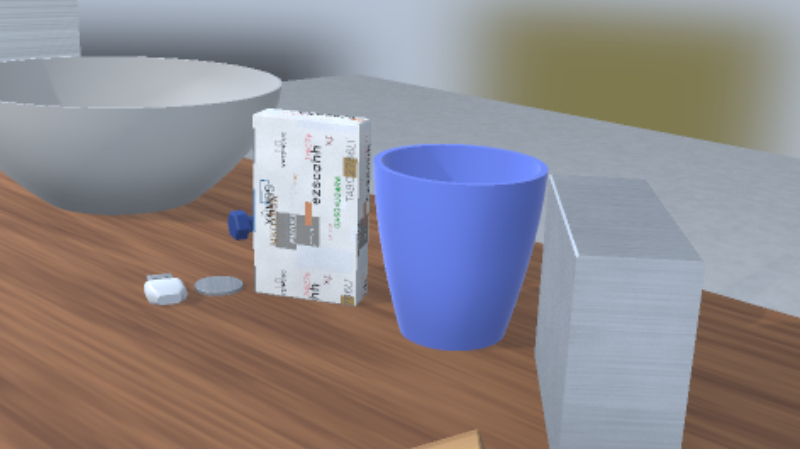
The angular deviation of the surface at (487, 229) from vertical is 7°.
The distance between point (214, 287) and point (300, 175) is 77 mm.
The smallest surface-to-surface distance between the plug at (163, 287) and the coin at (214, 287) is 6 mm.
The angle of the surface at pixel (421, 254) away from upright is 9°.
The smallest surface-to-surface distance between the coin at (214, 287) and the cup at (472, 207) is 86 mm.
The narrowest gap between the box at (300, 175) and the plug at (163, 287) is 33 mm.
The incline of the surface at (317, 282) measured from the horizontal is 90°.
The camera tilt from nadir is 73°.
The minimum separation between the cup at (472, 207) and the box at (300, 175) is 14 mm.
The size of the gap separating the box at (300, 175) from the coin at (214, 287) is 8 mm.
